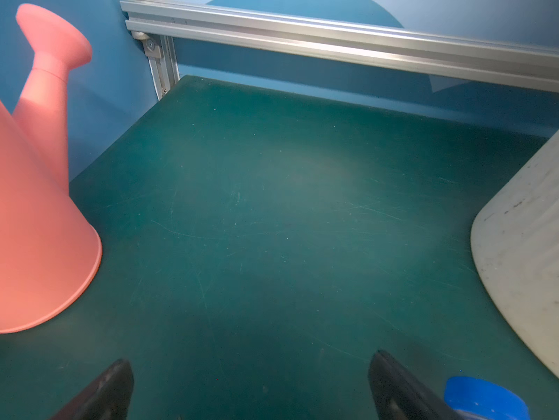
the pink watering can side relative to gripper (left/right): left
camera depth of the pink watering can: 12.1 centimetres
